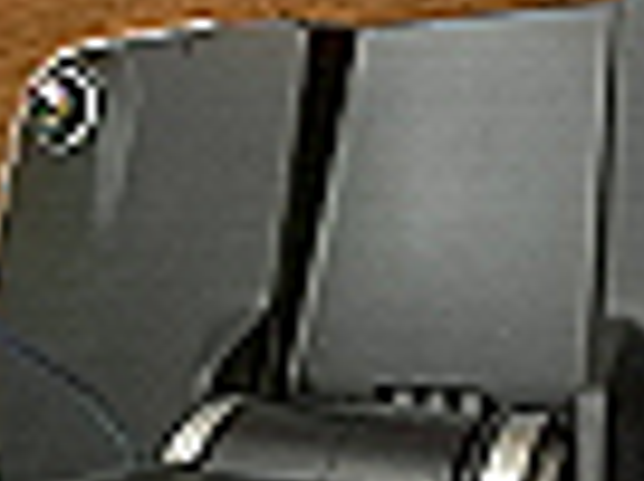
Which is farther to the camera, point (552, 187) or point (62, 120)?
point (62, 120)

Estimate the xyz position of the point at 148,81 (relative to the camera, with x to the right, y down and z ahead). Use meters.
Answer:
(-0.107, -0.101, 0.590)

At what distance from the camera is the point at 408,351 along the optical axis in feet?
1.56

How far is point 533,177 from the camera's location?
47.4 centimetres

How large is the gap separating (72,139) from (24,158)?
0.05 m

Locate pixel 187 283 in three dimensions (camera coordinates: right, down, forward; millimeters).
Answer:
(-76, 26, 534)

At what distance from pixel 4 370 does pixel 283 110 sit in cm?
24.5

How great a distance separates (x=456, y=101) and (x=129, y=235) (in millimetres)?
217

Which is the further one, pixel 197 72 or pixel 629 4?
pixel 197 72

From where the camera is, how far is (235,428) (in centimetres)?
39.2

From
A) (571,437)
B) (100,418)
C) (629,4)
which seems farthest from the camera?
(100,418)

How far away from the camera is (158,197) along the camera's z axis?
0.56 metres

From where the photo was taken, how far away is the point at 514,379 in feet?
1.44

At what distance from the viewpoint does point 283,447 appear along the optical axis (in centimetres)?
37.0

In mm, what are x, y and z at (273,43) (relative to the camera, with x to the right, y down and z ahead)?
(-27, -120, 549)

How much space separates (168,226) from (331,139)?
0.11m

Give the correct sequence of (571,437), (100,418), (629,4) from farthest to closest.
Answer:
1. (100,418)
2. (629,4)
3. (571,437)

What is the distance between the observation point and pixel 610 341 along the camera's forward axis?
0.40 m

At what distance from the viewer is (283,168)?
20.48 inches

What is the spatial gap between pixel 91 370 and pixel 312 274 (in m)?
0.15

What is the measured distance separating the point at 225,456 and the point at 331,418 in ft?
0.15

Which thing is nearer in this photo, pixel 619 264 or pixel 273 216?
pixel 619 264

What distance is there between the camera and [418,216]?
19.80 inches
